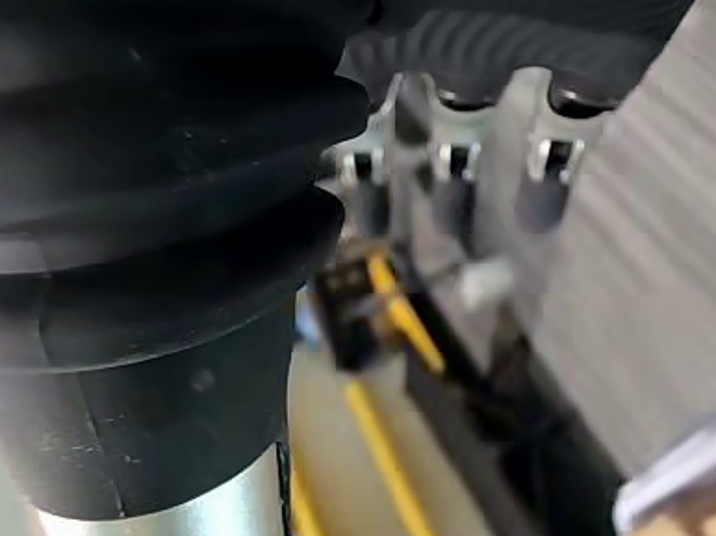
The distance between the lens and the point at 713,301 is 96.7 cm.
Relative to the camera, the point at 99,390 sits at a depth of 7.1 cm.
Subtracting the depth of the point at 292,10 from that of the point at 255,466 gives 2.7 cm.
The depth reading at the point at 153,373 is 7.1 cm.
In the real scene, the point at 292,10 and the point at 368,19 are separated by 1.5 cm, point to point.
